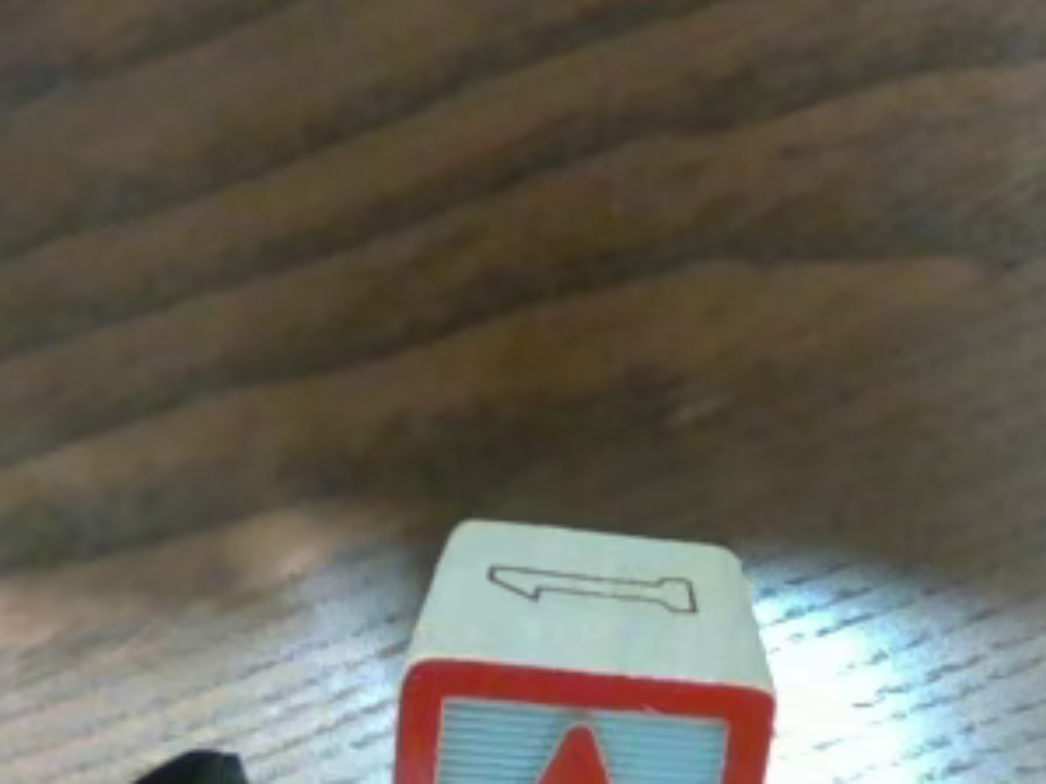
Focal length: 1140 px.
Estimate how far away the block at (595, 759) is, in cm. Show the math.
True span ≈ 2.9 cm
Endpoints: (396, 743), (766, 774)
Apparent span = √((766 - 396)² + (774 - 743)²) = 371 px
Distance = focal length × true span / apparent span = 1140 × 2.9 / 371 = 8.9 cm
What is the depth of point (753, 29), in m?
0.11
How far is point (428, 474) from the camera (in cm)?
11.5
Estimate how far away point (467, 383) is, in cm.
11.3
